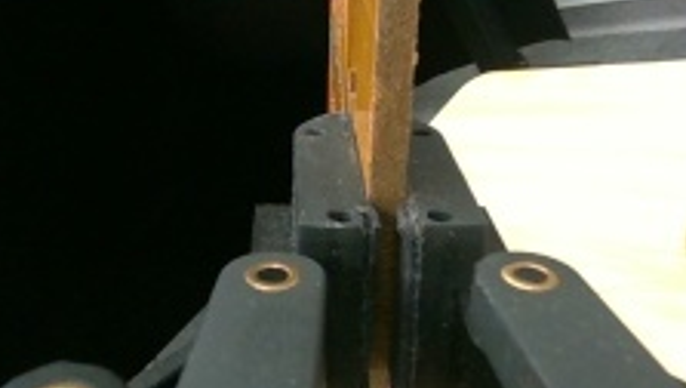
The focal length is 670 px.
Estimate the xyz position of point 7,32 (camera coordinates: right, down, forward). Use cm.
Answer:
(-59.4, -28.5, 112.6)

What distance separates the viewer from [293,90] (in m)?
1.522

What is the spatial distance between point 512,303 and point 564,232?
0.377m

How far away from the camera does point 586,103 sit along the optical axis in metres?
0.517

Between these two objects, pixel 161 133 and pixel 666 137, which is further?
pixel 161 133

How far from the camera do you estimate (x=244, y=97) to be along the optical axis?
4.762ft

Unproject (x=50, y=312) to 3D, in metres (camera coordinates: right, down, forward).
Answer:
(-0.556, 0.224, 1.266)

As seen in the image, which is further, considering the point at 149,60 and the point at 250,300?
the point at 149,60

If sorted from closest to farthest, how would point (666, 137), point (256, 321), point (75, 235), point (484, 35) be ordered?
point (256, 321)
point (666, 137)
point (75, 235)
point (484, 35)

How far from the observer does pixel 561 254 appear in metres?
0.415

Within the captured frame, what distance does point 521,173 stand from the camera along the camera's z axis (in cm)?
49.4

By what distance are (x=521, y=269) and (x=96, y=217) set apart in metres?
1.313

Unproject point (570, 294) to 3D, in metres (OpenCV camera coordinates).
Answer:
(0.023, 0.010, 0.071)

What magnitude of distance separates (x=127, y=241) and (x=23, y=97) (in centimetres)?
35.4

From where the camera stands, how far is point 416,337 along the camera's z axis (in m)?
0.085

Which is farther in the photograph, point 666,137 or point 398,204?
point 666,137

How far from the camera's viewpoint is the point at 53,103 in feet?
3.940

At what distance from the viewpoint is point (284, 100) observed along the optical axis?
151.3 cm

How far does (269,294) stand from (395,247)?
2.2 centimetres

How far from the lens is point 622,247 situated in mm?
392

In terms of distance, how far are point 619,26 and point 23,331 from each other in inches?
61.24

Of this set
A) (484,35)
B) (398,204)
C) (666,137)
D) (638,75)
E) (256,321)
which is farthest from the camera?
(484,35)

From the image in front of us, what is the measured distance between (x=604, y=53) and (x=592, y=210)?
1433 mm
